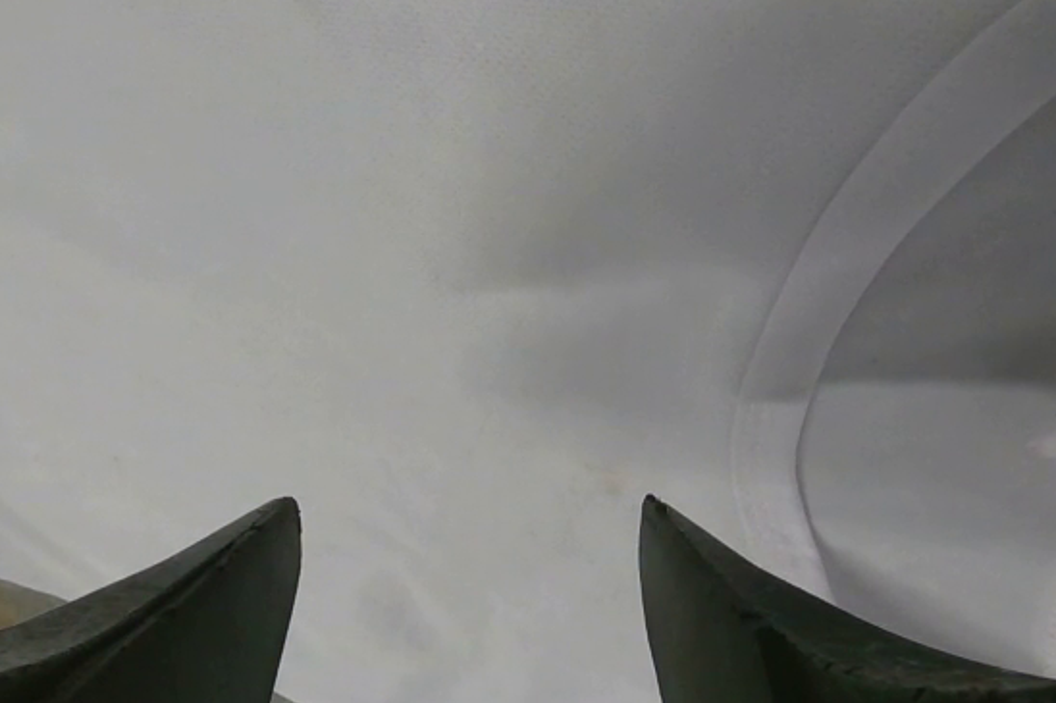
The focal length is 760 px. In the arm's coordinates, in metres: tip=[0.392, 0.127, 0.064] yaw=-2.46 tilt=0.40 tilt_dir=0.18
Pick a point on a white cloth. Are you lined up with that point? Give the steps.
White cloth: pixel (428, 251)
Spot straight below the gripper: (541, 381)
Gap right in the picture ≈ -0.027 m
Gap up in the picture ≈ 0.030 m
Picture right, in the arm's axes = (cos(yaw), sin(yaw)) = (cos(-2.46), sin(-2.46)) = (-0.777, -0.630)
Picture up, in the arm's axes = (-sin(yaw), cos(yaw)) = (0.630, -0.777)
Move = gap right · picture right + gap up · picture up = -0.027 · (-0.777, -0.630) + 0.030 · (0.630, -0.777) = (0.040, -0.006) m
New position = tip + move = (0.392, 0.127) + (0.040, -0.006) = (0.432, 0.121) m
Distance to move = √(0.040² + (-0.006)²) = 0.040 m
Lined up (within 0.02 m)? 0.040 ≥ 0.02, so no
